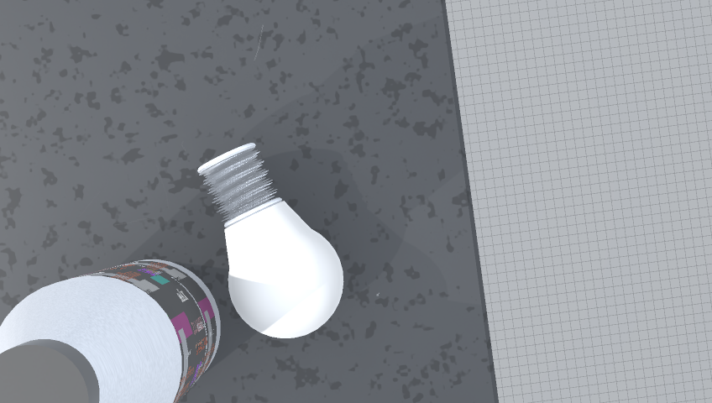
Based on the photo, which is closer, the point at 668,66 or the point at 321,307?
the point at 321,307

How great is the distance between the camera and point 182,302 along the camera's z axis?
414 mm

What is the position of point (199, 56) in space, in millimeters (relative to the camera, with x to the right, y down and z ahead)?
(-65, -60, 485)

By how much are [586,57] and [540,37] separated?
0.054 m

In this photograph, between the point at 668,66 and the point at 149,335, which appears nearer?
the point at 149,335

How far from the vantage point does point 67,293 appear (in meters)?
0.351

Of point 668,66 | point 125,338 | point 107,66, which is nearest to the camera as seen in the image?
point 125,338

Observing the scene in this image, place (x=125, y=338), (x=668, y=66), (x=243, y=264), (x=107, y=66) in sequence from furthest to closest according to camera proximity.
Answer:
(x=668, y=66) > (x=107, y=66) > (x=243, y=264) > (x=125, y=338)

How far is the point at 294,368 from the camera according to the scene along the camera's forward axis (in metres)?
0.485

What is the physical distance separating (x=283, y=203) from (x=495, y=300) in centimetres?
83.6

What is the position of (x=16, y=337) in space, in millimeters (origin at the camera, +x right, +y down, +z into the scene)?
(-97, 39, 336)

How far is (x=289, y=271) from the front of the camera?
0.440 meters

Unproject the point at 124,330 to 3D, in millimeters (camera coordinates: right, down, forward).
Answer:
(-68, 38, 344)

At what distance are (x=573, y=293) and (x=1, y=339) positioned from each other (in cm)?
98.1

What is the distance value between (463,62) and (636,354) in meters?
0.366

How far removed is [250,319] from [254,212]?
0.041 m

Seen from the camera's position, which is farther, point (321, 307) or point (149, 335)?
point (321, 307)

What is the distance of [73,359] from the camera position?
1.006 feet

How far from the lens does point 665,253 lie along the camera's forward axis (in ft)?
4.158

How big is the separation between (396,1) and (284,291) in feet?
0.434

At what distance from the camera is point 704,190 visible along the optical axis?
4.158 ft

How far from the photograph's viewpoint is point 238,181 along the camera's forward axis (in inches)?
17.90

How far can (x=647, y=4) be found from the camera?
1.268m
